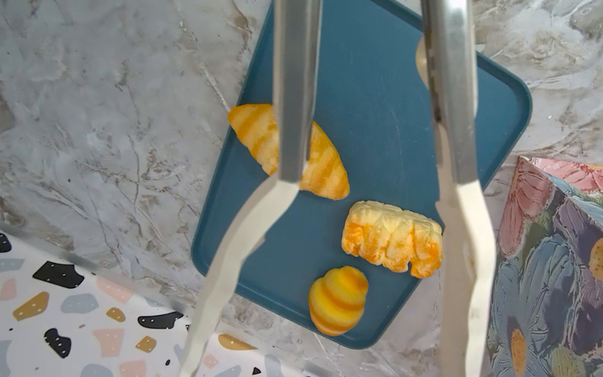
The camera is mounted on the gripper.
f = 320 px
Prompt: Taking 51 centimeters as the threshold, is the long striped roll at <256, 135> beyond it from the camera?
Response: No

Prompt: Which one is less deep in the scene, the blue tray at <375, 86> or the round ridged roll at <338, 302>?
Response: Looks like the blue tray.

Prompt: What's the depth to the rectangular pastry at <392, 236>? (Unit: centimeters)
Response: Approximately 32 centimeters.

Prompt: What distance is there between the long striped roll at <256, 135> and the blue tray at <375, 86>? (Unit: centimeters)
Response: I get 12 centimeters.

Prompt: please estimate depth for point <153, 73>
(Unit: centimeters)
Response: Point <153, 73> sits about 38 centimeters away.

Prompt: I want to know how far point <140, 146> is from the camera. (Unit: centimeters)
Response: Estimated at 43 centimeters.

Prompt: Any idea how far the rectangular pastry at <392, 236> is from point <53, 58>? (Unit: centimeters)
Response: They're about 41 centimeters apart.

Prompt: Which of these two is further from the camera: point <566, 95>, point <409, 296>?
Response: point <409, 296>

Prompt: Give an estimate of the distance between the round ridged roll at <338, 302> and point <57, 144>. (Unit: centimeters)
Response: 38 centimeters

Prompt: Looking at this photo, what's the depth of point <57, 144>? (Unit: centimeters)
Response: Its depth is about 46 centimeters.

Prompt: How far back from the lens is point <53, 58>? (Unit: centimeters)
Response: 41 centimeters from the camera.

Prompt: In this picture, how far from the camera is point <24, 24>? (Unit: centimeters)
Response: Maybe 40 centimeters.

